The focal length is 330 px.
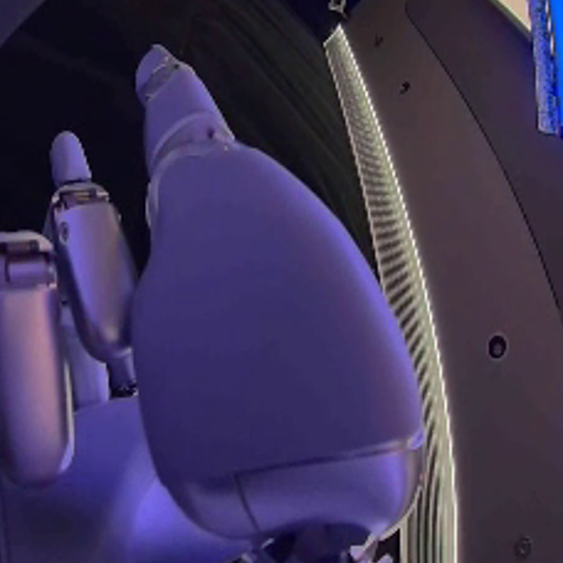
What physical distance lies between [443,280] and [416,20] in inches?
63.92

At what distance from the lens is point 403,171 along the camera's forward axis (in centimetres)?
217.3

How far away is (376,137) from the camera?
2.364m

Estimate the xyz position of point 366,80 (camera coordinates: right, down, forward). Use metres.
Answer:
(0.765, -1.246, 2.529)

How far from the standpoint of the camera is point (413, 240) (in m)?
2.030

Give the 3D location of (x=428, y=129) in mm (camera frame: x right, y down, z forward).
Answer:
(1021, -737, 2090)

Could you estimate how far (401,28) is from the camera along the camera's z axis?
7.737 feet

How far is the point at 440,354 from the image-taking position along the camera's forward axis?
1763 mm

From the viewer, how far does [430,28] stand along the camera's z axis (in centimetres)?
216.6

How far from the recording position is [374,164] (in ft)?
7.690

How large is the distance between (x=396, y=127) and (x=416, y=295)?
38.18 inches

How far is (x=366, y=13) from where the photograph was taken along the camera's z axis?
2650 millimetres

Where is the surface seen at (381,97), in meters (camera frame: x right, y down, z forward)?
(0.825, -1.063, 2.402)

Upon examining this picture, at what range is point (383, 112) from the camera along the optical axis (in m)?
2.371

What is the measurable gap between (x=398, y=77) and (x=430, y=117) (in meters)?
0.430
